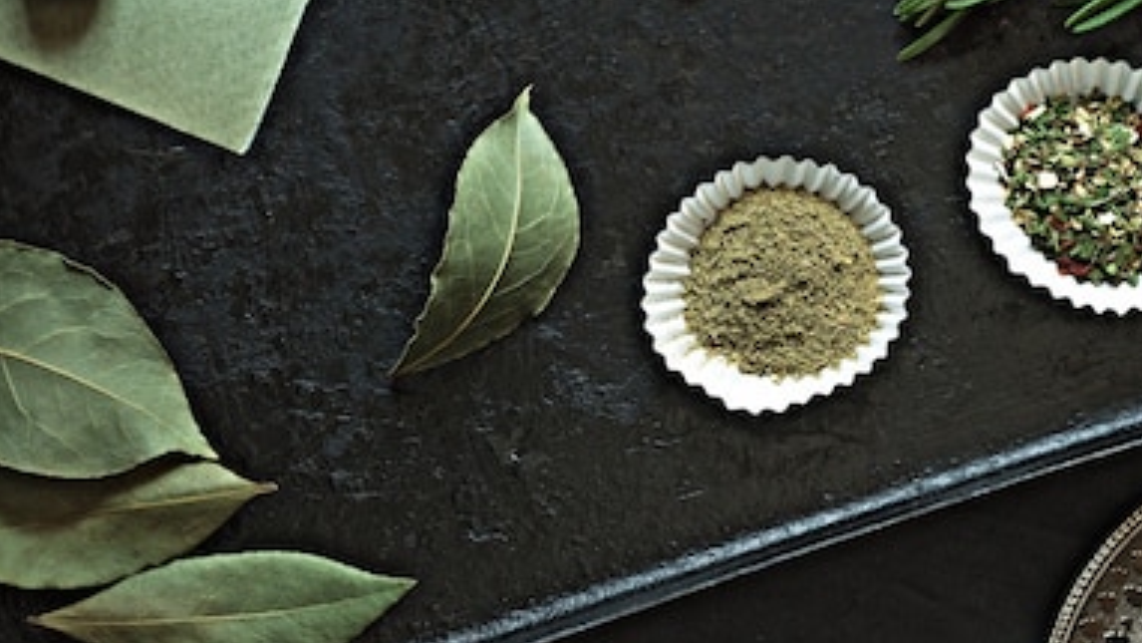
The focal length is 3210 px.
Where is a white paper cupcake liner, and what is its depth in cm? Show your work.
Location: (677, 273)
Opposite edges: (656, 351), (889, 216)
Apparent size = √((889 − 656)² + (351 − 216)²) = 269 px
Actual size ≈ 5.3 cm
Distance from the camera = focal length × actual size ÷ apparent size = 3210 × 5.3 ÷ 269 = 63.2 cm
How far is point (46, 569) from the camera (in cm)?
62.9
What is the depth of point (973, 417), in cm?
63.3
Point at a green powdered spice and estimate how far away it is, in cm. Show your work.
Location: (781, 285)
Opposite edges: (686, 282), (880, 288)
Apparent size = √((880 − 686)² + (288 − 282)²) = 194 px
Actual size ≈ 3.8 cm
Distance from the camera = focal length × actual size ÷ apparent size = 3210 × 3.8 ÷ 194 = 62.9 cm
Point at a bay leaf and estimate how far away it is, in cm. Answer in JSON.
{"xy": [13, 357], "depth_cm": 62.5}
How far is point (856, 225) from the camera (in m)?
0.631
